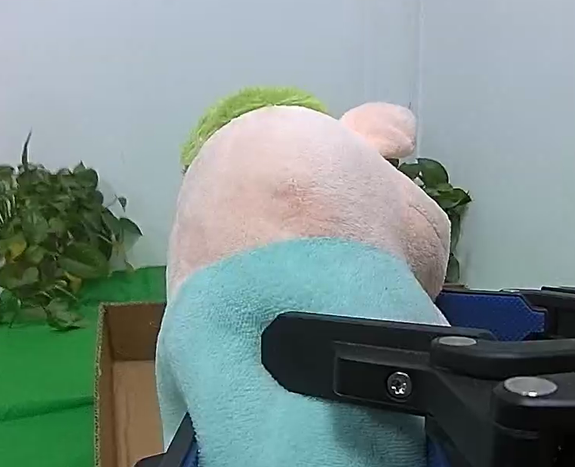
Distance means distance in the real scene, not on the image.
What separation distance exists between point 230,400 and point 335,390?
27 millimetres

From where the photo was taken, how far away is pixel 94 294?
1.24m

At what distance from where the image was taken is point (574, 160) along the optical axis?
96.8 centimetres

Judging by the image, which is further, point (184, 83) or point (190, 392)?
point (184, 83)

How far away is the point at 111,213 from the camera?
1417mm

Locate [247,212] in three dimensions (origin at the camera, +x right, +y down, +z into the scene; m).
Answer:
(-0.012, -0.006, 0.139)

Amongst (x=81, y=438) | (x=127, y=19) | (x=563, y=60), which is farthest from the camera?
(x=127, y=19)

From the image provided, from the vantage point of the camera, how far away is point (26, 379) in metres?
0.76

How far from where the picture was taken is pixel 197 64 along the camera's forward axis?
4.680ft

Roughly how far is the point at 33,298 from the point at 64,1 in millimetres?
899

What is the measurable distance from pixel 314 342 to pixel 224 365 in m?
0.03

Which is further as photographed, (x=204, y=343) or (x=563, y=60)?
(x=563, y=60)

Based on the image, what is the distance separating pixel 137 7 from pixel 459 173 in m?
1.15

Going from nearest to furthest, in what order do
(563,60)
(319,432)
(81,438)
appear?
(319,432)
(81,438)
(563,60)

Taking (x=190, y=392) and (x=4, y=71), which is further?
(x=4, y=71)

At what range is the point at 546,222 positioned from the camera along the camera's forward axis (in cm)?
107.1

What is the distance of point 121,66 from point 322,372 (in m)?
1.46

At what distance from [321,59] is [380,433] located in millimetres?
1588

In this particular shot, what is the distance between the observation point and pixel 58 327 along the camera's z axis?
1.02 m

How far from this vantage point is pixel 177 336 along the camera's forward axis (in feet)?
0.41

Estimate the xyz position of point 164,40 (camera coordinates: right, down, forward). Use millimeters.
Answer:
(-392, -615, 1376)

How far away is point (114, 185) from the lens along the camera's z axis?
1417mm

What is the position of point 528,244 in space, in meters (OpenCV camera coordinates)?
(0.632, 0.018, 1.133)
